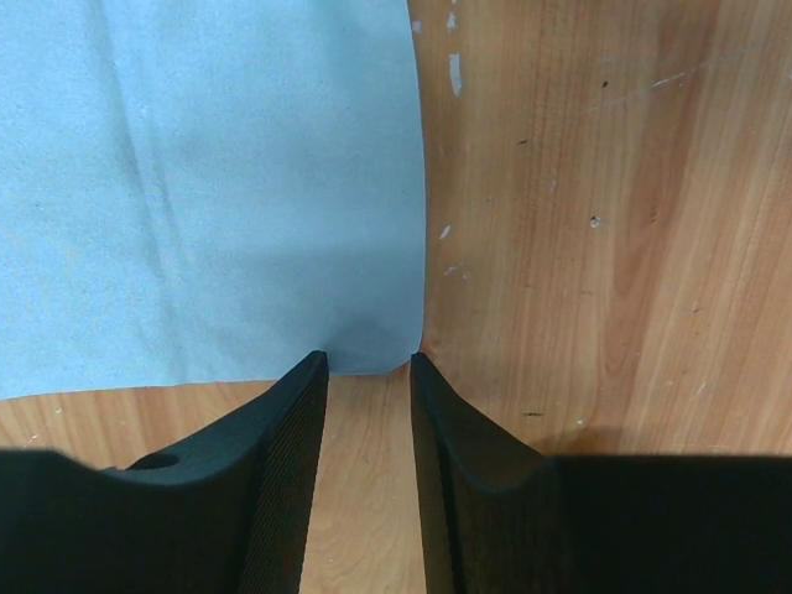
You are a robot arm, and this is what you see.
**Question:** Advance the TCP 5 cm along its approach direction: would it remain short of the cloth at (152, 186)? Write 1 for yes and 0 for no.
**Answer:** 0

**Question:** How far is the cloth at (152, 186) laterally from where the fingertips are, in cm? Number only. Use signs: + is right.
**Answer:** -5.0

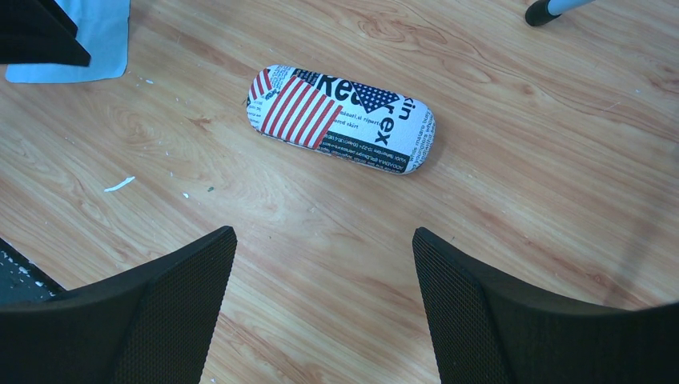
**Question:** Advance the TCP 7 cm along its approach direction: would it remain short of the case? Write 1 for yes and 0 for no.
**Answer:** 1

**Question:** How far is the case laterally from where the fingertips are, in cm? Number only. Count right as positive.
**Answer:** 1.2

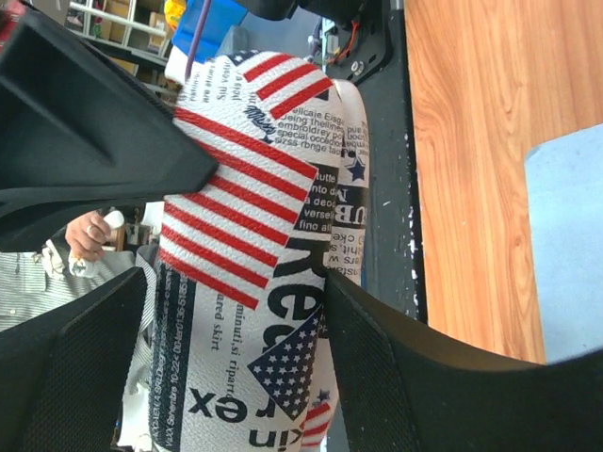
**Question:** Advance the TCP 9 cm along its approach direction: would it remain short of the light blue cloth at (589, 236)? Write 1 for yes and 0 for no.
**Answer:** 0

**Question:** How far is the light blue cloth at (589, 236) laterally from where the fingertips are, in cm? Number only. Use signs: + is right.
**Answer:** 18.8

